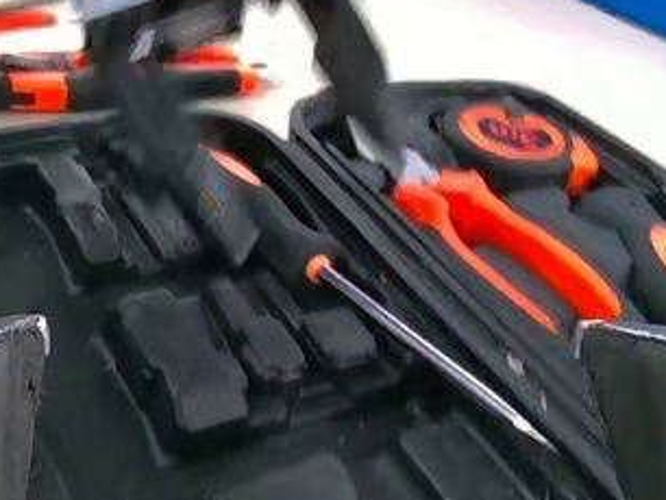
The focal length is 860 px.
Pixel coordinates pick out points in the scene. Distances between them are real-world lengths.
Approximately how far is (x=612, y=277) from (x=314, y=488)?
0.496ft

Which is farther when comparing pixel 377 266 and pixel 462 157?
pixel 462 157

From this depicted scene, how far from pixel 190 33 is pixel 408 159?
0.326 ft

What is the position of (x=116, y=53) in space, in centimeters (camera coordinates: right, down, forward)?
(-6.9, -6.3, 27.3)

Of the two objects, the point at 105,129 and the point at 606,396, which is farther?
the point at 105,129

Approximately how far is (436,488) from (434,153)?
0.17 metres

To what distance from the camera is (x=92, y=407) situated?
0.22 metres

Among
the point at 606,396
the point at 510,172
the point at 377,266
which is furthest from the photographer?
the point at 510,172

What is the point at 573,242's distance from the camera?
316 mm

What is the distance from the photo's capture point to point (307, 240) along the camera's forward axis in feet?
0.92

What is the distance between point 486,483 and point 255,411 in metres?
0.06

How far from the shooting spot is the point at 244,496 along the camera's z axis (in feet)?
0.64

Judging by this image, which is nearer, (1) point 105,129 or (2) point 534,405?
(2) point 534,405

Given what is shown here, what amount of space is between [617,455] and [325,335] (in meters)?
0.15

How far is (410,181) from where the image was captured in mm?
326

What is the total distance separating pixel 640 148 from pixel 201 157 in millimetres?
265

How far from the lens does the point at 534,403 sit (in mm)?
233

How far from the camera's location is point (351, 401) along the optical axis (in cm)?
23.5

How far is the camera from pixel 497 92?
0.41 metres

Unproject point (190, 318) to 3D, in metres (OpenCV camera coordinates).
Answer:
(-0.041, 0.020, 0.242)

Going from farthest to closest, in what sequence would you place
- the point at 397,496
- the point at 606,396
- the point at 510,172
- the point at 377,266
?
the point at 510,172 → the point at 377,266 → the point at 397,496 → the point at 606,396

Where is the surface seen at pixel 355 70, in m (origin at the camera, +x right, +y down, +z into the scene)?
(0.008, -0.064, 0.314)

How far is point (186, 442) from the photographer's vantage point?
21.2cm
